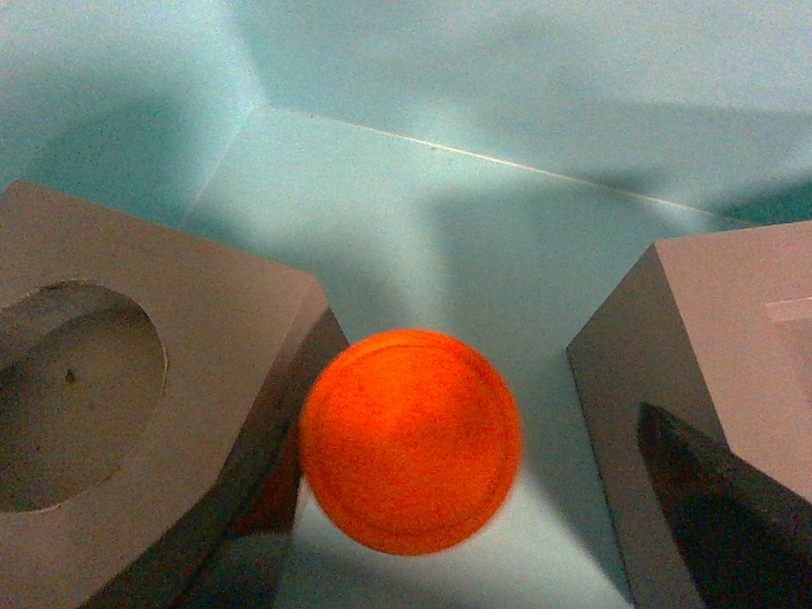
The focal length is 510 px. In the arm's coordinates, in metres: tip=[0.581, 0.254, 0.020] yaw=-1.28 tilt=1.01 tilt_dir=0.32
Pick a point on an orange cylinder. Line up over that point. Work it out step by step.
Orange cylinder: pixel (410, 440)
Spot straight below the gripper: (445, 428)
Gap right in the picture ≈ -0.007 m
Gap up in the picture ≈ -0.002 m
Picture right, in the arm's axes = (cos(yaw), sin(yaw)) = (cos(-1.28), sin(-1.28)) = (0.287, -0.958)
Picture up, in the arm's axes = (-sin(yaw), cos(yaw)) = (0.958, 0.287)
Move = gap right × picture right + gap up × picture up = -0.007 × (0.287, -0.958) + (-0.002) × (0.958, 0.287) = (-0.004, 0.006) m
New position = tip + move = (0.581, 0.254) + (-0.004, 0.006) = (0.577, 0.260) m
Distance to move = √((-0.004)² + 0.006²) = 0.007 m
Lined up to begin with (within 0.02 m)? 0.007 < 0.02, so yes
